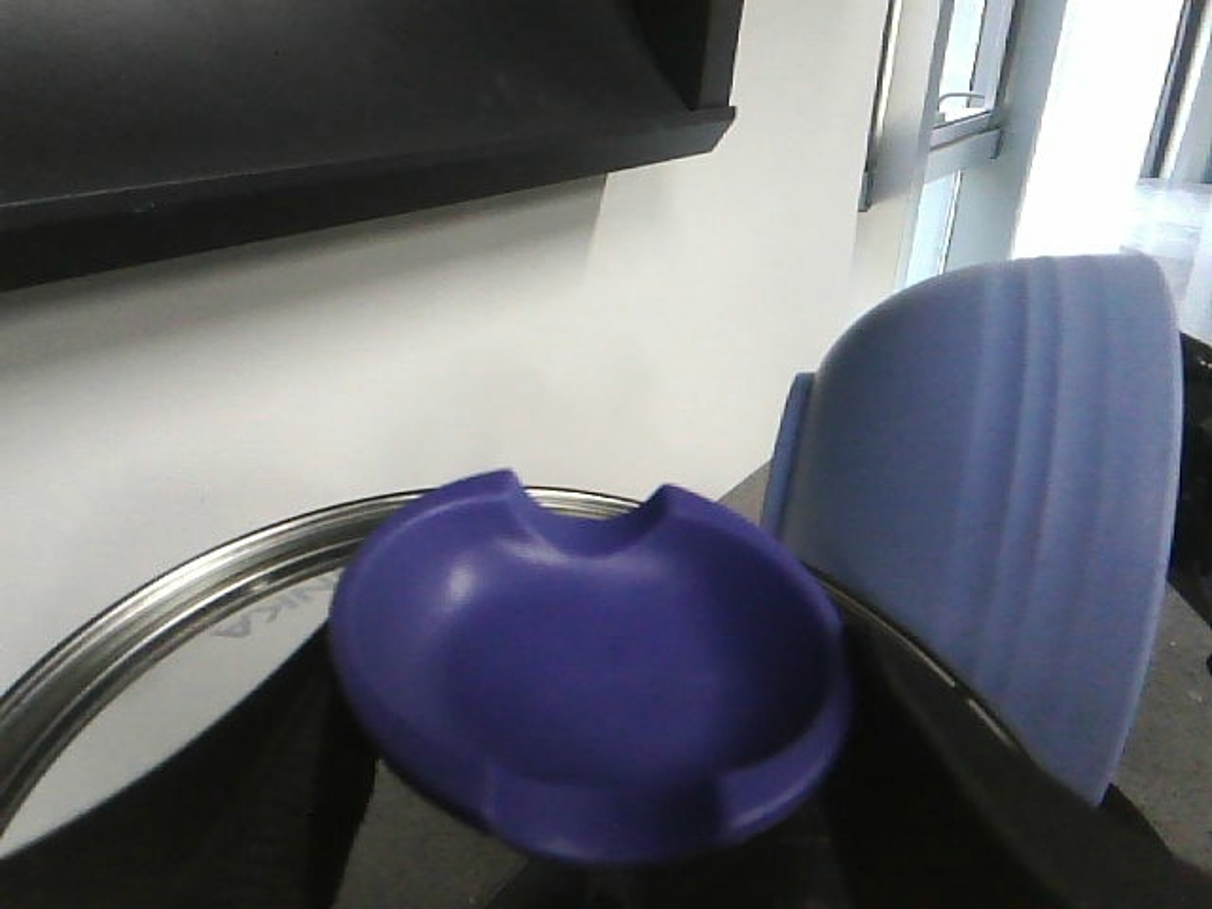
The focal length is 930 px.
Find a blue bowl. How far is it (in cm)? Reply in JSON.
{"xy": [620, 690], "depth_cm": 10.9}
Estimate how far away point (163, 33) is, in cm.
26.4
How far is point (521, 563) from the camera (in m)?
0.122
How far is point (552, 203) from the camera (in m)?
0.484
